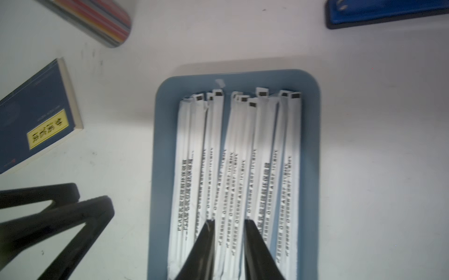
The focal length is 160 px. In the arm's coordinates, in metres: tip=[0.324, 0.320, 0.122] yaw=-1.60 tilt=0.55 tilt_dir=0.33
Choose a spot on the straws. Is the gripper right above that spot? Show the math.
Straws: pixel (237, 169)
Where the gripper would land: (242, 186)
Offset right in the image ≈ -0.006 m
Offset up in the image ≈ 0.019 m
Image right, in the arm's axes = (cos(yaw), sin(yaw)) = (cos(-1.60), sin(-1.60)) = (-0.029, -1.000)
Image up, in the arm's axes = (-sin(yaw), cos(yaw)) = (1.000, -0.029)
Move = offset right × image right + offset up × image up = -0.006 × (-0.029, -1.000) + 0.019 × (1.000, -0.029) = (0.019, 0.005) m
Target = tip + move = (0.324, 0.320) + (0.019, 0.005) = (0.343, 0.325) m
Distance to move = √(0.019² + 0.005²) = 0.01965 m
Lined up (within 0.02 m)? 0.01965 < 0.02, so yes
